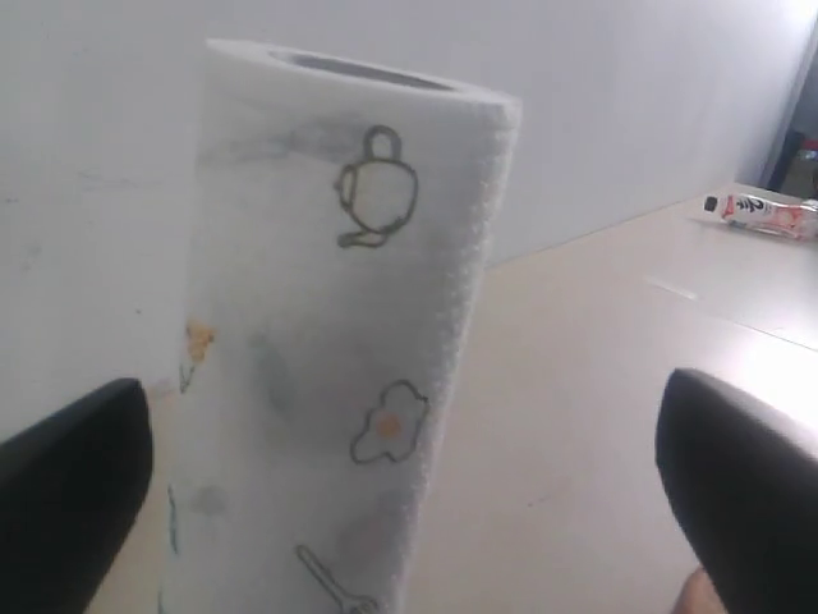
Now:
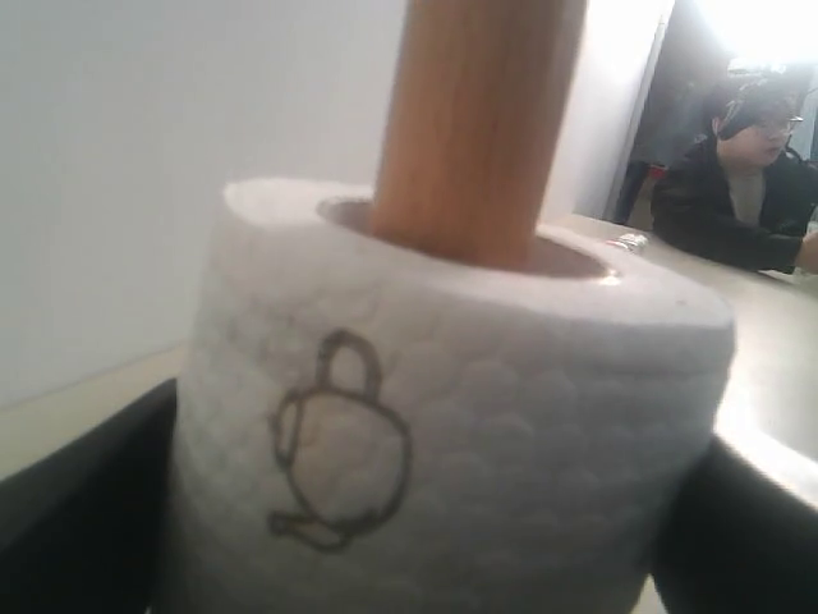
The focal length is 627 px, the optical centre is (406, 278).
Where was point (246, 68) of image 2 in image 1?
[554, 49]
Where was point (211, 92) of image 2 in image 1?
[534, 69]
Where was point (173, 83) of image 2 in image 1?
[517, 63]
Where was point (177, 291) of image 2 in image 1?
[489, 231]
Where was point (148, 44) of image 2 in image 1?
[511, 31]
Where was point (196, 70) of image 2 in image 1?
[529, 52]
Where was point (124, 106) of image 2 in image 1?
[491, 82]
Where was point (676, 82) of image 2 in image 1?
out of view
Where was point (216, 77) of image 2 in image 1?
[538, 57]
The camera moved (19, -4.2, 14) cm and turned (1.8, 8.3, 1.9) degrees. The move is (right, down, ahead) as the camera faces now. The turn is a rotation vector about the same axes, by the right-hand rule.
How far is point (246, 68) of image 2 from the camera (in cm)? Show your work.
Match in image 1: (554, 49)
Lens distortion: small
Corrected for the turn = (554, 49) rotated by (-1.8, -8.3, -1.9) degrees = (453, 73)
Disparity in x = 453 - 246 = 207 px
Pixels from centre = 453 - 406 = 47 px
Depth = (focal length * move right - pixels from centre * move ahead) / disparity = (627 * 19 - 47 * 14) / 207 = (11913 - 658) / 207 = 11255 / 207 = 54.4 cm
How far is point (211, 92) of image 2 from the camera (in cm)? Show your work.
Match in image 1: (534, 69)
Lens distortion: small
Corrected for the turn = (534, 69) rotated by (-1.8, -8.3, -1.9) degrees = (434, 92)
Disparity in x = 434 - 211 = 223 px
Pixels from centre = 434 - 406 = 28 px
Depth = (focal length * move right - pixels from centre * move ahead) / disparity = (627 * 19 - 28 * 14) / 223 = (11913 - 392) / 223 = 11521 / 223 = 51.7 cm
